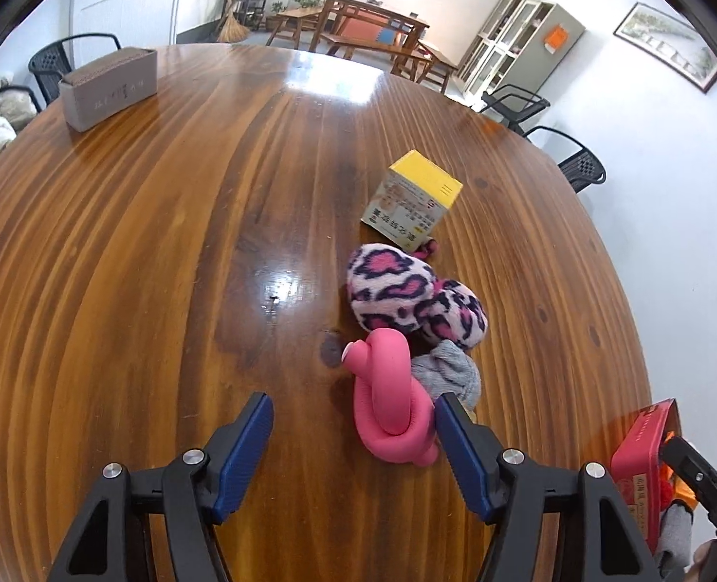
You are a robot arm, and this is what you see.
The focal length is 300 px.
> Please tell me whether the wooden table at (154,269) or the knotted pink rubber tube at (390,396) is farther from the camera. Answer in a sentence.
Measured from the camera, the farther of the wooden table at (154,269) and the knotted pink rubber tube at (390,396) is the wooden table.
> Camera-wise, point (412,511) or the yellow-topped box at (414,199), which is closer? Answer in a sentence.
Weighing point (412,511) against the yellow-topped box at (414,199) for camera distance, the nearer is point (412,511).
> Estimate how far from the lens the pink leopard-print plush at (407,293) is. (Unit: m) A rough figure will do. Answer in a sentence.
The pink leopard-print plush at (407,293) is at a depth of 0.15m.
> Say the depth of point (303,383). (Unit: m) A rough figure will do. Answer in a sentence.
Point (303,383) appears at a camera distance of 0.15m.
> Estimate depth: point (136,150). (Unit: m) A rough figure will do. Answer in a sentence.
The distance from the camera to point (136,150) is 0.18m.
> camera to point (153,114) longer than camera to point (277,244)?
Yep.
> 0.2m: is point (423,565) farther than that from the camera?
Nope.
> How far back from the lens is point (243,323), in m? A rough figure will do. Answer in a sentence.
The picture puts point (243,323) at a depth of 0.15m.
